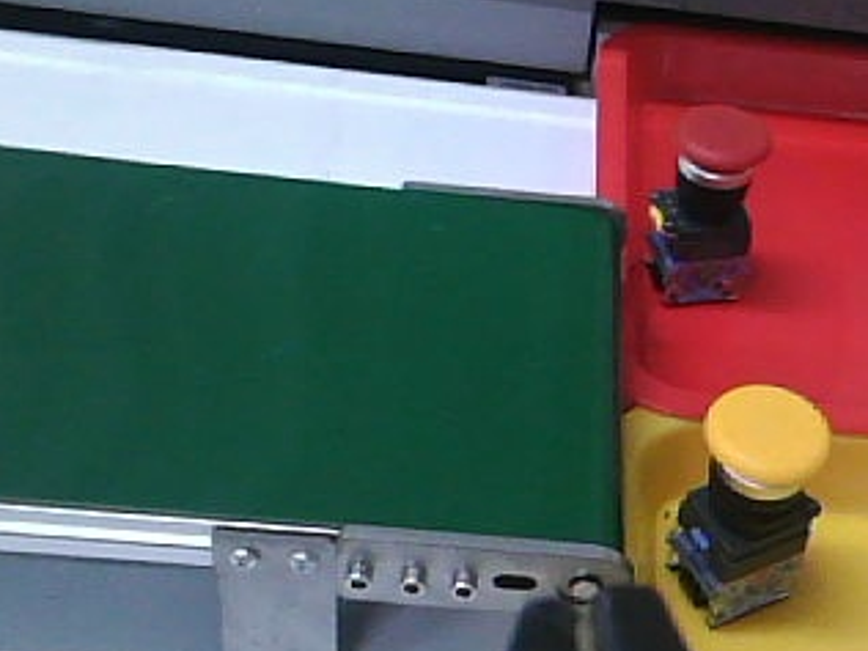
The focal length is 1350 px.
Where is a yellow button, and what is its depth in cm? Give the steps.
Location: (764, 429)
Opposite edges: (719, 399), (816, 472)
Size in the image = sqrt((816 - 719)^2 + (472 - 399)^2) = 121 px
True size: about 3.6 cm
Depth = focal length * true size / size in the image = 1350 * 3.6 / 121 = 40.2 cm
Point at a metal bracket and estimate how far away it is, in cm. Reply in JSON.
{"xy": [289, 580], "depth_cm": 37.2}
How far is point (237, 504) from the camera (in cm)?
36.6
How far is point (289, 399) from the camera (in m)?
0.40
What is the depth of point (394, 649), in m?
0.42
